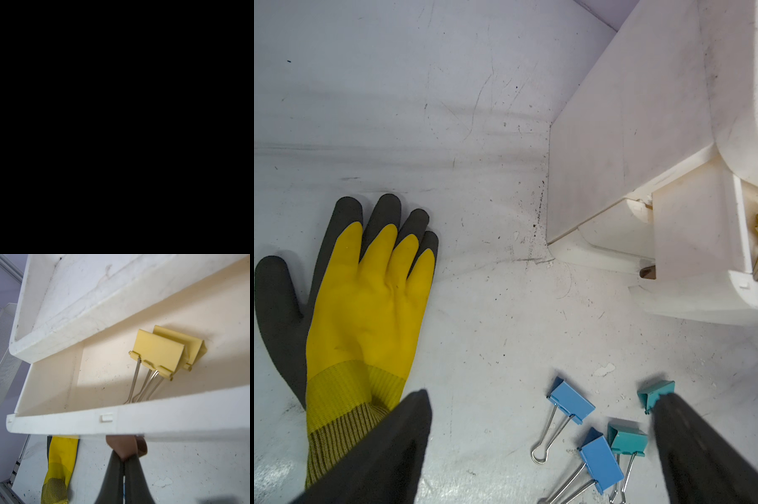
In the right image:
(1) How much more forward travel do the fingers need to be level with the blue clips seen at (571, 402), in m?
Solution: roughly 0.150 metres
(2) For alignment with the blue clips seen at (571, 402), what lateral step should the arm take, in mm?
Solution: 27 millimetres right
